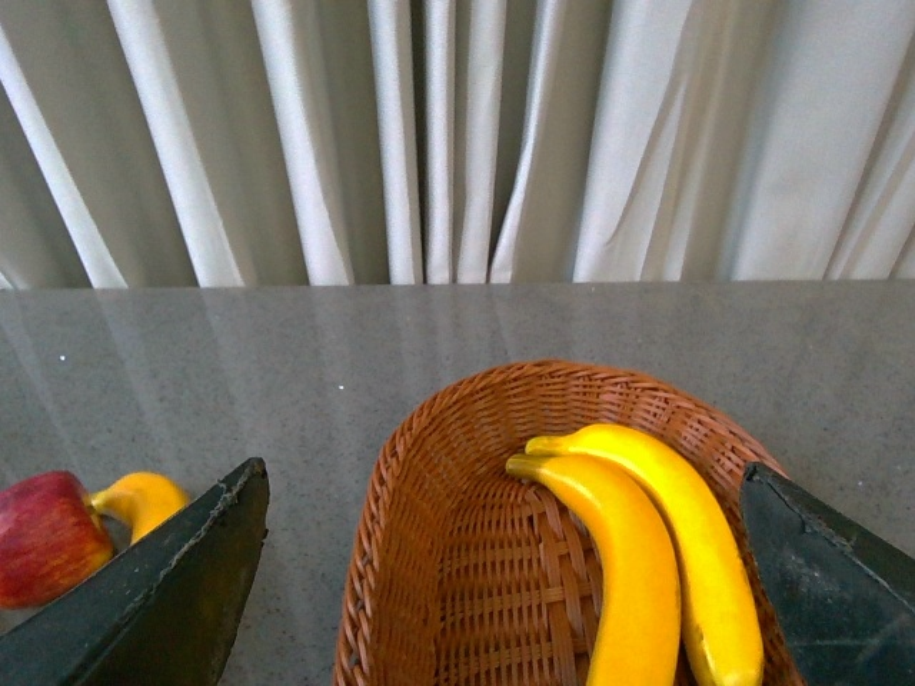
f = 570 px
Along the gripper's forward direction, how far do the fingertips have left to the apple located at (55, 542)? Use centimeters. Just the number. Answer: 13.9
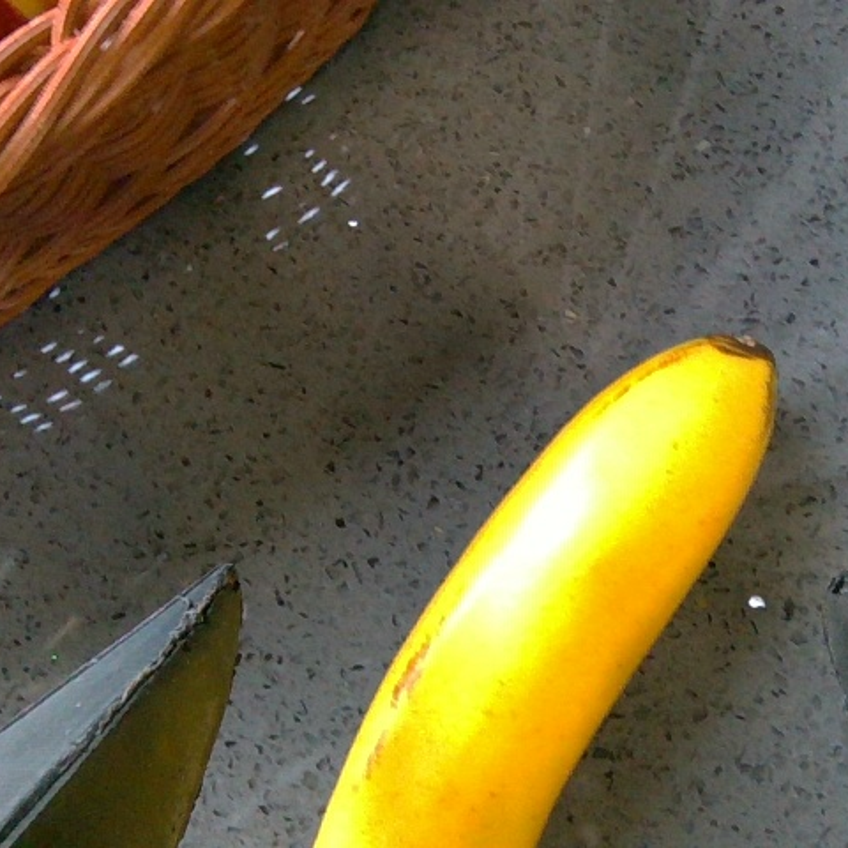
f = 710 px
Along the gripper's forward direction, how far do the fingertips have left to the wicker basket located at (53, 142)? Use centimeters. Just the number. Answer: 5.2
